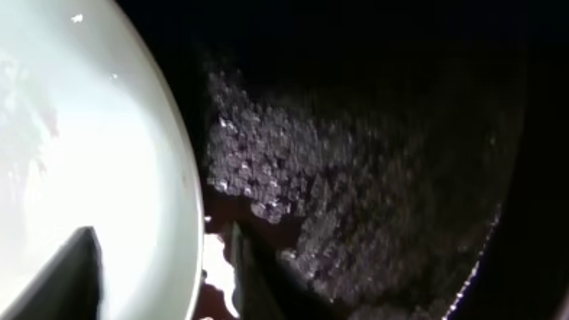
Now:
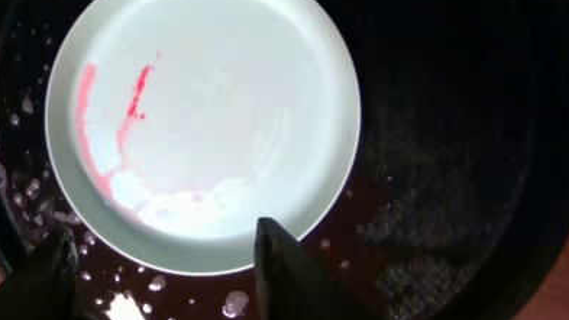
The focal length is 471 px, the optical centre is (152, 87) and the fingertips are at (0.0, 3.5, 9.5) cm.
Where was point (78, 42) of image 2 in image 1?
out of view
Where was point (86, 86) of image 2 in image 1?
out of view
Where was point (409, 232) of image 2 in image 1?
[333, 284]
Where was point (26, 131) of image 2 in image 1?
out of view
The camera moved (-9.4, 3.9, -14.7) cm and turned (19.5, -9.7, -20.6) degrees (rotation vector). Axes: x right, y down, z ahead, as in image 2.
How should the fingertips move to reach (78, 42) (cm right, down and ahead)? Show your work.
Same point in image 1: out of view, so can't triangulate
Estimated depth: about 31.4 cm
Right of the camera = (x - centre x) * depth / focal length = (78 - 152) * 31.4 / 471 = -4.9 cm
Down from the camera = (y - centre y) * depth / focal length = (42 - 87) * 31.4 / 471 = -3.0 cm
Offset = (right, down, depth) - fingertips = (-4.9, -3.0, 31.4) - (0.0, 3.5, 9.5) = (-4.9, -6.5, 21.9) cm
Between the fingers? no
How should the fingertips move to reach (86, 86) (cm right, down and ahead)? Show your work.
Same point in image 1: out of view, so can't triangulate
Estimated depth: about 31.5 cm
Right of the camera = (x - centre x) * depth / focal length = (86 - 152) * 31.5 / 471 = -4.4 cm
Down from the camera = (y - centre y) * depth / focal length = (86 - 87) * 31.5 / 471 = -0.1 cm
Offset = (right, down, depth) - fingertips = (-4.4, -0.1, 31.5) - (0.0, 3.5, 9.5) = (-4.4, -3.6, 22.0) cm
Between the fingers? no
